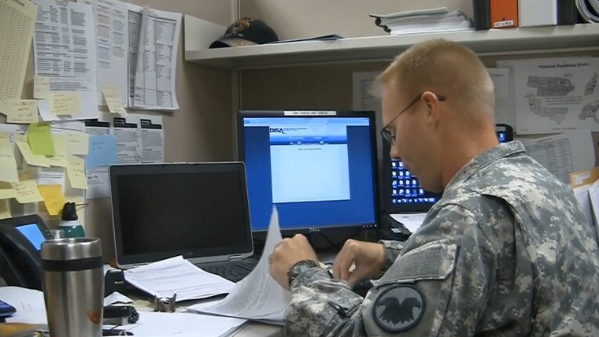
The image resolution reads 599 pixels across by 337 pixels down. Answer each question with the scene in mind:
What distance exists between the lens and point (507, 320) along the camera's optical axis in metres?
0.95

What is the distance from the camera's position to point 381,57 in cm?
208

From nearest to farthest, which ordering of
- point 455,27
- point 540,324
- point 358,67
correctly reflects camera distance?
point 540,324
point 455,27
point 358,67

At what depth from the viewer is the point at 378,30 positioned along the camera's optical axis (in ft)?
6.78

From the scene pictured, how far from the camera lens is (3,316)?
3.57 feet

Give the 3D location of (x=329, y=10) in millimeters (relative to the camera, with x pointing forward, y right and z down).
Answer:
(2131, 94, -495)

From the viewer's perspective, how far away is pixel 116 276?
140 cm

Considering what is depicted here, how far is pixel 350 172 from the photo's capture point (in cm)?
194

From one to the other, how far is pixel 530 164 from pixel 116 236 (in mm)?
961

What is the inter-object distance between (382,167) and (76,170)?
876mm

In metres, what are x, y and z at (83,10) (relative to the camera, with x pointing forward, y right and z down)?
(1.60, -0.51, -0.37)

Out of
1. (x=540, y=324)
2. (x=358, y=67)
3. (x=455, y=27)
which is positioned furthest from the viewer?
(x=358, y=67)

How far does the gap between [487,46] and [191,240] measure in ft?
3.17

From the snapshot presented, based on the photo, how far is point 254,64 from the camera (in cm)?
222

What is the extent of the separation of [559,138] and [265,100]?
918mm

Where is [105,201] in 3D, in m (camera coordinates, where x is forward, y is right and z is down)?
(1.69, -0.48, 0.08)

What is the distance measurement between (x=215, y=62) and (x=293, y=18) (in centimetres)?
29

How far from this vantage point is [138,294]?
1.41 metres

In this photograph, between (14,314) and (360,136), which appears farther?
(360,136)

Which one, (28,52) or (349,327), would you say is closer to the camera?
(349,327)

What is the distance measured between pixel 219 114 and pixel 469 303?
1.40 meters

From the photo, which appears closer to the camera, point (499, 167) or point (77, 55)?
point (499, 167)

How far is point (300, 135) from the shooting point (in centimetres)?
190
